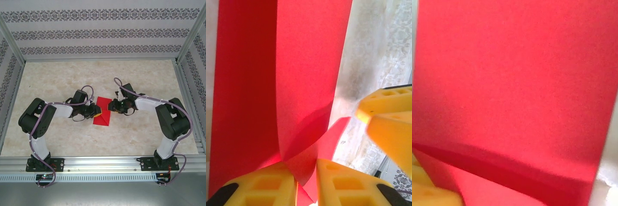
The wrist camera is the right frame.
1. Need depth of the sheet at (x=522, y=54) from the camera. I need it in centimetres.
11.9 centimetres
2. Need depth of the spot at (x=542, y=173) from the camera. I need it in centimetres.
12.2 centimetres
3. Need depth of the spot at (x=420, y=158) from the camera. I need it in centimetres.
15.7 centimetres
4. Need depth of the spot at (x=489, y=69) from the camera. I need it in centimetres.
13.4 centimetres
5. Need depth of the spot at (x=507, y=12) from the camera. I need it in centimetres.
12.2 centimetres
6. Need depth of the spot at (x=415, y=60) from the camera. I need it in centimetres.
17.7 centimetres
